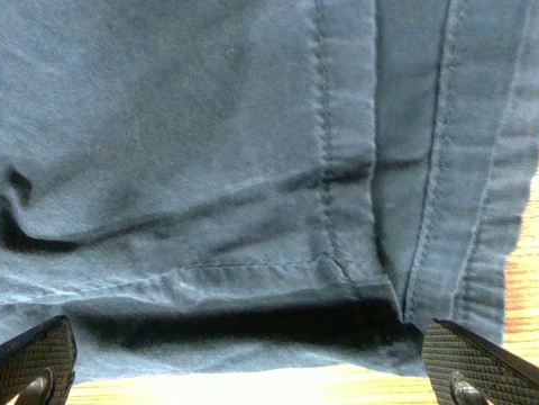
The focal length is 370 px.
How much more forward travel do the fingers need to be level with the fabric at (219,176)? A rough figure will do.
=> Approximately 26 millimetres.
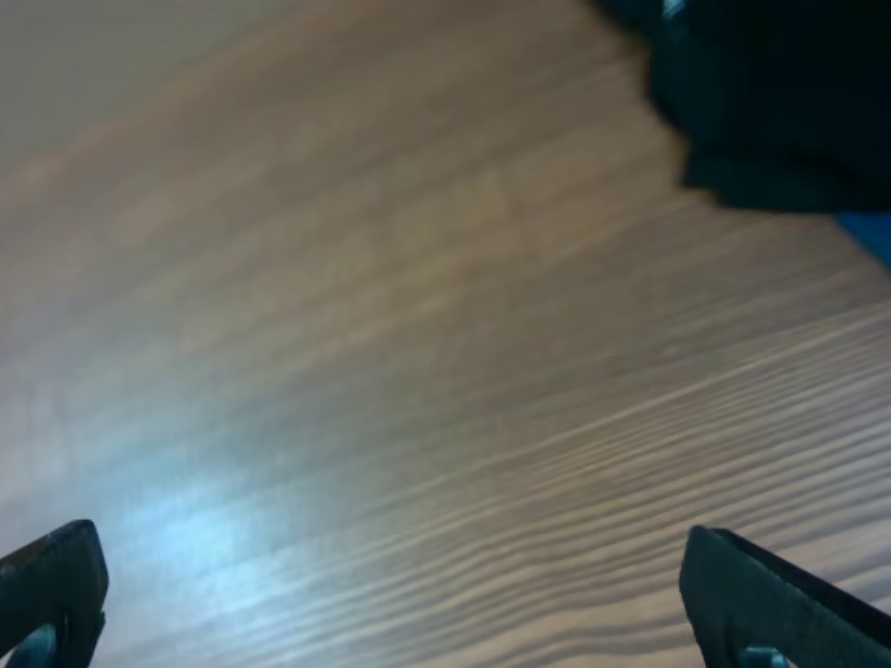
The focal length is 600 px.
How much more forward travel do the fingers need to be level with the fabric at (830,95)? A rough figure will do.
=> Approximately 339 millimetres.
